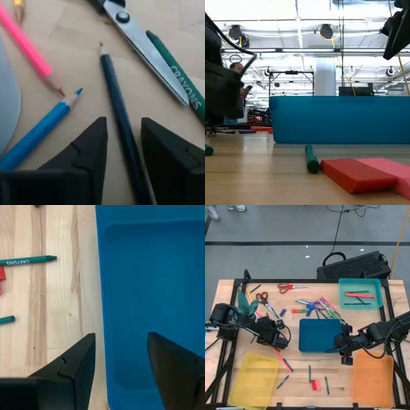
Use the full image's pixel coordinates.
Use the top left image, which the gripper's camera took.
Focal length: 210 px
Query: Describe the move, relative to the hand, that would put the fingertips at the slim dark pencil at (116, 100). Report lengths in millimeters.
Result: left 4, up 11, forward 14
